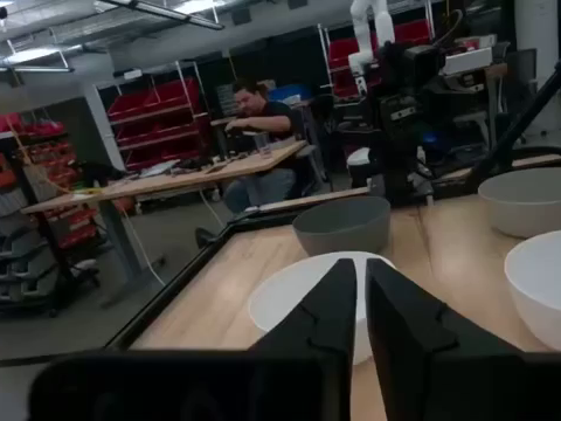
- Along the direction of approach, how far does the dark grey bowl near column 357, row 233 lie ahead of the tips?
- 396 millimetres or so.
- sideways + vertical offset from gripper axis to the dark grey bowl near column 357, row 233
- Shift 23 millimetres right and 152 millimetres down.
